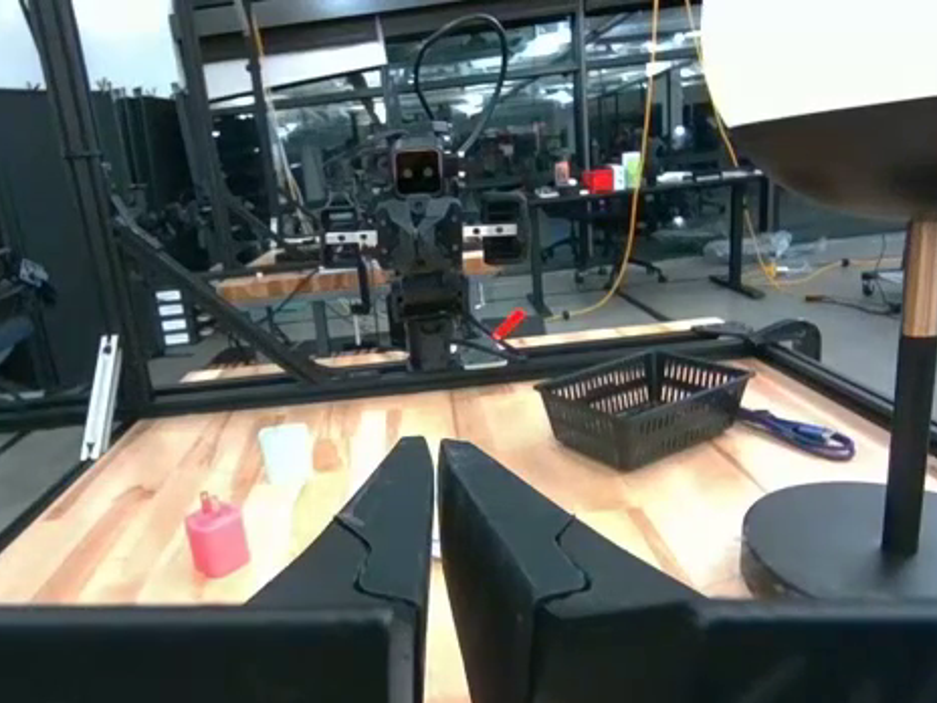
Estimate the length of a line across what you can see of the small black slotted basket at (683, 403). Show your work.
True size ≈ 16.7 cm
Edges: (556, 434), (750, 376)
Size in pixels = √((750 − 556)² + (434 − 376)²) = 202 px
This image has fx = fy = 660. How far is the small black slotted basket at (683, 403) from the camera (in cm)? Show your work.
Depth = focal length × true size ÷ size in pixels = 660 × 16.7 ÷ 202 = 54.6 cm
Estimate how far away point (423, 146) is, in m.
0.61
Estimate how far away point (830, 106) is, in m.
0.26
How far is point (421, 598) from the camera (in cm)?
6.0
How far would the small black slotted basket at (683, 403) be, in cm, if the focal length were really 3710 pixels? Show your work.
Depth = focal length × true size ÷ size in pixels = 3710 × 16.7 ÷ 202 = 306.7 cm
